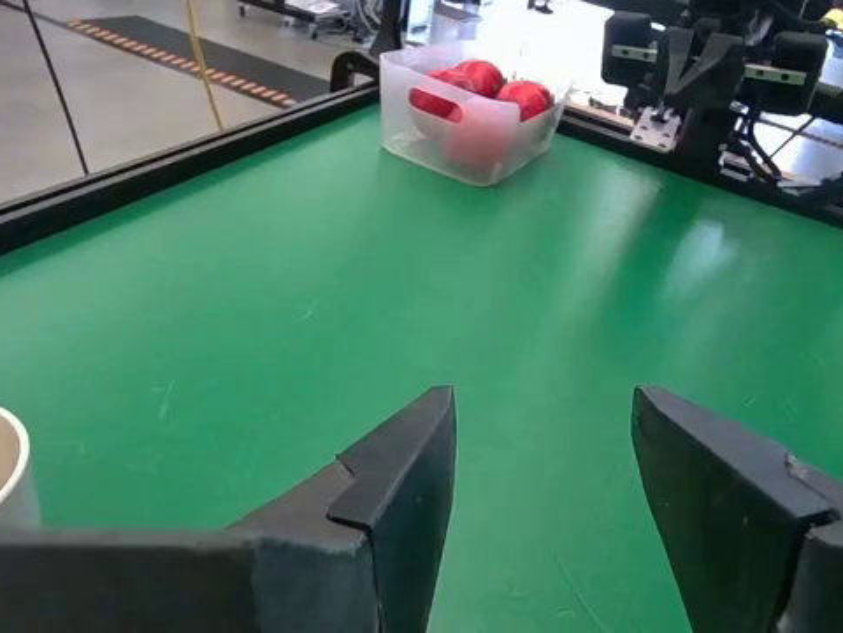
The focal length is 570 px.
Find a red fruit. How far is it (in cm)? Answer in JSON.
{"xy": [482, 71], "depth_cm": 59.6}
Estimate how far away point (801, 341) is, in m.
0.43
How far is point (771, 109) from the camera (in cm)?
48.6
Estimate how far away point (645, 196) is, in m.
0.60
